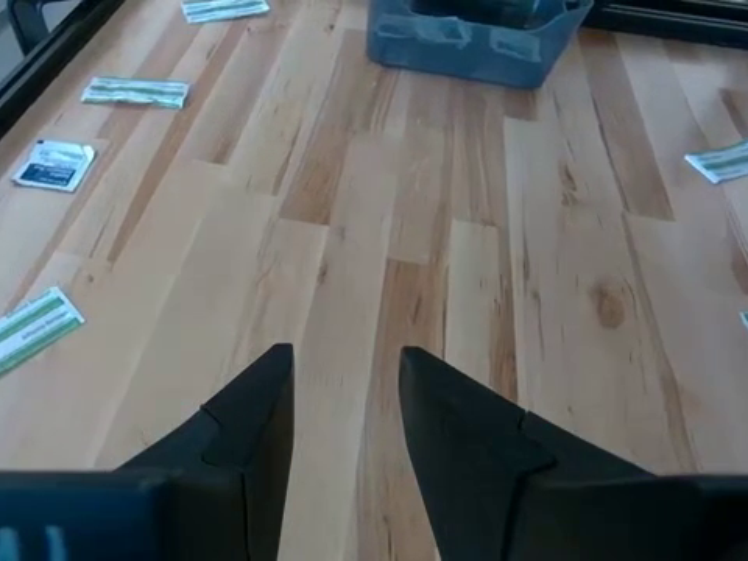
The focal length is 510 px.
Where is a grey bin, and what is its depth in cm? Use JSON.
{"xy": [501, 49], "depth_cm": 47.3}
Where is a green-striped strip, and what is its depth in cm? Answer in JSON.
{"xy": [19, 324], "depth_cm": 31.1}
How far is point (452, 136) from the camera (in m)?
0.446
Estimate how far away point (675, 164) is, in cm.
44.4
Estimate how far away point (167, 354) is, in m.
0.305
